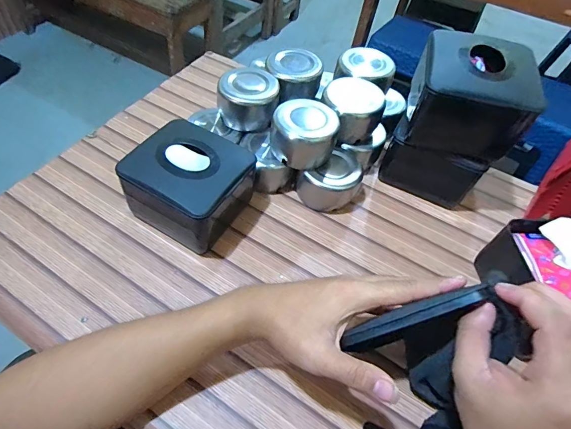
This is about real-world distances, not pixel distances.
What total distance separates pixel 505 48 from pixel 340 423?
0.44 meters

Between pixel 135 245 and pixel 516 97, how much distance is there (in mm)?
446

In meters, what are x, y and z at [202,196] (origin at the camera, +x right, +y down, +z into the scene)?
(-0.089, -0.019, 0.380)

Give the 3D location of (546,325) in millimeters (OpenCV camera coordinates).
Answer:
(156, 67, 241)

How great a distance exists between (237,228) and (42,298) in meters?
0.23

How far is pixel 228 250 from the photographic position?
44.1 centimetres

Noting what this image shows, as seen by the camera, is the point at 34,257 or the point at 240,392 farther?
the point at 34,257

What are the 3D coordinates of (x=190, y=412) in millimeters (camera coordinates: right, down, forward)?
(-90, 184, 336)

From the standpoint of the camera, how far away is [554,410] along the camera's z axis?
0.23 m

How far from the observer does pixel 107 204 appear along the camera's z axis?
458mm

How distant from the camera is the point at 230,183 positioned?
0.39 meters

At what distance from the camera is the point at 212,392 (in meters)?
0.35

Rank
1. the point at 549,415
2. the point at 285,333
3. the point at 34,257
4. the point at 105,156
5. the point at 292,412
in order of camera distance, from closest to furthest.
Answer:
the point at 549,415, the point at 285,333, the point at 292,412, the point at 34,257, the point at 105,156

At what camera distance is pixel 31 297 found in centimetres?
37.0

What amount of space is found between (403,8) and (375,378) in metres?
1.95

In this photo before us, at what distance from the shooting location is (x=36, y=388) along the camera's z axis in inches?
10.85

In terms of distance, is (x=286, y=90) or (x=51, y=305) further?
(x=286, y=90)

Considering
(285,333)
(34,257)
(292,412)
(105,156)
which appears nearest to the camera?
(285,333)

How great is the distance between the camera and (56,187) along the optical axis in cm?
46.4

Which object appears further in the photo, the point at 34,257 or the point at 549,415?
the point at 34,257

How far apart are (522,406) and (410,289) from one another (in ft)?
0.31

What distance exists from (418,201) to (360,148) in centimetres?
11.1

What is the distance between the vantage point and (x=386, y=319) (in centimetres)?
29.1
